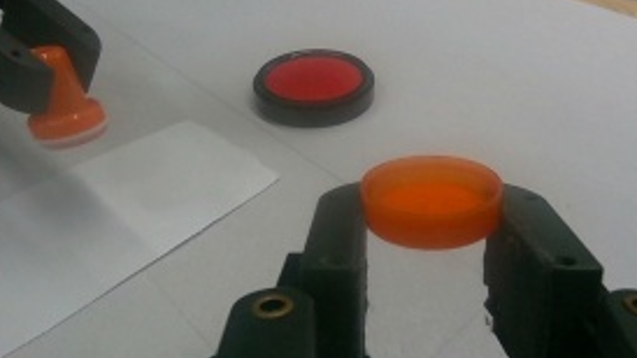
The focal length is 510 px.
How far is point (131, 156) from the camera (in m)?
0.250
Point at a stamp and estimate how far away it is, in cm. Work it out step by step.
Position in the image: (66, 112)
Opposite edges: (67, 54), (67, 142)
Apparent size = 142 - 54 = 88 px
Actual size ≈ 3.2 cm
Depth = focal length × actual size / apparent size = 510 × 3.2 / 88 = 18.5 cm
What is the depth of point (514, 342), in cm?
8.4
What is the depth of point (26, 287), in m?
0.189
